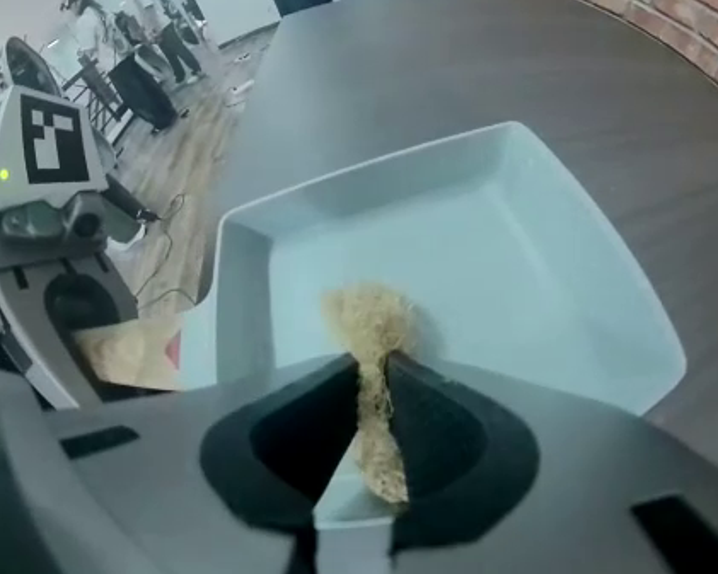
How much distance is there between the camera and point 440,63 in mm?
221

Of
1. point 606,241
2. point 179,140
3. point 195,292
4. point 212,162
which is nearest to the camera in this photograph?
point 606,241

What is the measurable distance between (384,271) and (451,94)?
0.646ft

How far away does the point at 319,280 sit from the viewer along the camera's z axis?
0.532 feet

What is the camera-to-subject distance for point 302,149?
210mm

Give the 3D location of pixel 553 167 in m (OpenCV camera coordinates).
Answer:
(0.109, -0.062, 0.110)

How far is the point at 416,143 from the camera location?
183 mm

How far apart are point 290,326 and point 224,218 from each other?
8.0 cm

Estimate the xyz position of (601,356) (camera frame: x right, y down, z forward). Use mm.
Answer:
(126, 44, 107)

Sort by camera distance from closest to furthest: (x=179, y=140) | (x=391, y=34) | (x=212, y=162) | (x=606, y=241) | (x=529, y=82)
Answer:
(x=606, y=241) < (x=529, y=82) < (x=391, y=34) < (x=212, y=162) < (x=179, y=140)

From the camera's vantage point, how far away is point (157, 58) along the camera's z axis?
2152mm

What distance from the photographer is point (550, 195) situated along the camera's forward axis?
0.117m

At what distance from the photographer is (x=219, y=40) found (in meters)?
2.479

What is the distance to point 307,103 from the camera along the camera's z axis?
0.786 ft

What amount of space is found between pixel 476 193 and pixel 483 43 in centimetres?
28.3

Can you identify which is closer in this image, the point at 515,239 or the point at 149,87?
the point at 515,239

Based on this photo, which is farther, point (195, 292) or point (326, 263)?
point (195, 292)

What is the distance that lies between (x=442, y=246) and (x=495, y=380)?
0.083 meters

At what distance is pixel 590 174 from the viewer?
0.453ft

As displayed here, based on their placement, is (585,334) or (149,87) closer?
(585,334)

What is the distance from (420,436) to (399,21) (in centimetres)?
55.8

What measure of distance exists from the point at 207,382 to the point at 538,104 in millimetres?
330

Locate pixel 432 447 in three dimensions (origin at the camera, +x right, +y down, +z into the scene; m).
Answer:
(0.024, 0.057, 0.084)
